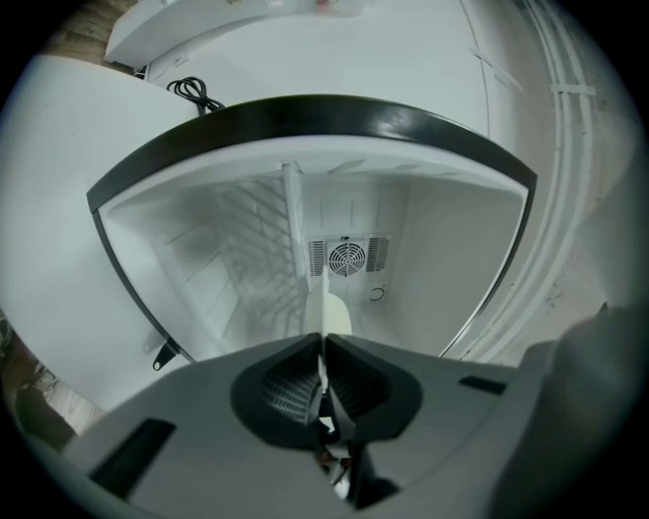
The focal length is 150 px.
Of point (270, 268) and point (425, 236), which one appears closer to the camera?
point (425, 236)

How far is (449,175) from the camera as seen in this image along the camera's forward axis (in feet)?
0.320

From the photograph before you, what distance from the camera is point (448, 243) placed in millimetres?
201

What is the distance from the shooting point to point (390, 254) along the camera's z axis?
341 mm

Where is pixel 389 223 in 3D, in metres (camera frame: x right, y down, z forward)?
(0.138, -0.076, 0.302)

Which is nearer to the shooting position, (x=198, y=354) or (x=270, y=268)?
(x=198, y=354)

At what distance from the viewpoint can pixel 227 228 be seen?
0.266m

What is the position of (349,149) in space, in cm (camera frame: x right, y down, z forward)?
(1.2, -5.3, 6.4)

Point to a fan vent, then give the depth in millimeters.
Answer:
(347,255), 321 millimeters

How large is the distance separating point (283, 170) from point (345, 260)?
9.72 inches

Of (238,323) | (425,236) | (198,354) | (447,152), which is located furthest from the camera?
(238,323)

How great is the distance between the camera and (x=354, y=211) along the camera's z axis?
11.21 inches

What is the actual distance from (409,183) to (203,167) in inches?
12.75

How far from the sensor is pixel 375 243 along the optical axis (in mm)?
324

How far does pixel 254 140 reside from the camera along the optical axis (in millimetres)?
59

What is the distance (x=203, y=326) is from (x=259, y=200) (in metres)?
0.231

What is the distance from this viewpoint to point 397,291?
0.362 metres

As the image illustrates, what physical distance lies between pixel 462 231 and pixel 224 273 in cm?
40.4

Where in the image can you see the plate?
[337,319]
